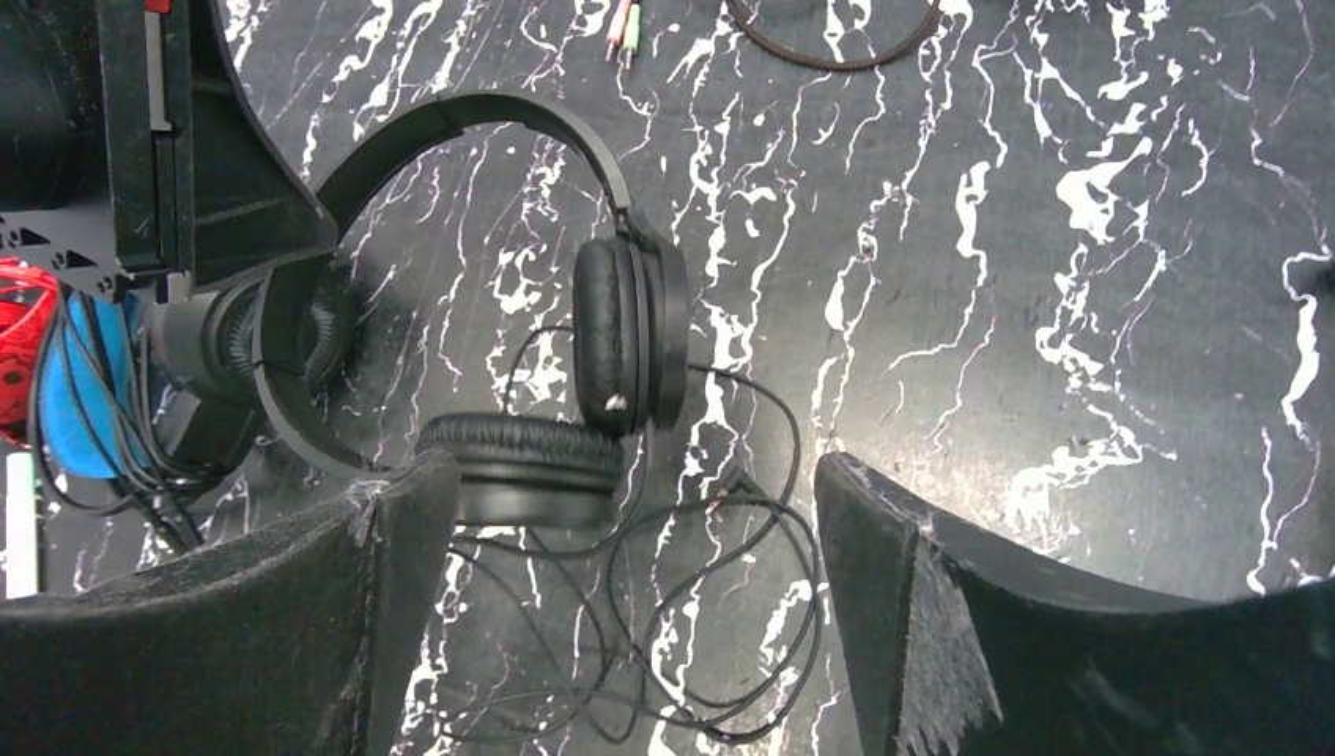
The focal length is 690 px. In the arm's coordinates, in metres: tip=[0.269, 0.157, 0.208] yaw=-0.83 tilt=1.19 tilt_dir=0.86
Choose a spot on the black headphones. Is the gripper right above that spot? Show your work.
Black headphones: pixel (540, 465)
Spot straight below the gripper: (762, 537)
Gap right in the image ~ -0.049 m
Gap up in the image ~ 0.012 m
Image right, in the arm's axes = (cos(yaw), sin(yaw)) = (cos(-0.83), sin(-0.83)) = (0.675, -0.738)
Image up, in the arm's axes = (-sin(yaw), cos(yaw)) = (0.738, 0.675)
Move = gap right * image right + gap up * image up = -0.049 * (0.675, -0.738) + 0.012 * (0.738, 0.675) = (-0.024, 0.044) m
Target = tip + move = (0.269, 0.157) + (-0.024, 0.044) = (0.245, 0.201) m
Distance to move = sqrt((-0.024)**2 + 0.044**2) = 0.050 m
Lined up (within 0.02 m)? 0.050 >= 0.02, so no
